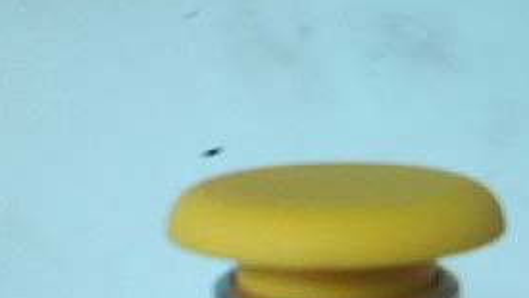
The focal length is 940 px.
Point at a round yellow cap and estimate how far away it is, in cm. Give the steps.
Location: (324, 235)
Edges: (170, 236), (499, 236)
Span in pixels = 499 - 170 = 329 px
Real span ≈ 3.7 cm
Distance = focal length · real span / span in pixels = 940 · 3.7 / 329 = 10.6 cm
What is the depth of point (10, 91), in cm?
39.3
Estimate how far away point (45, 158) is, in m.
0.380
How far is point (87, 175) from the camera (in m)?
0.374
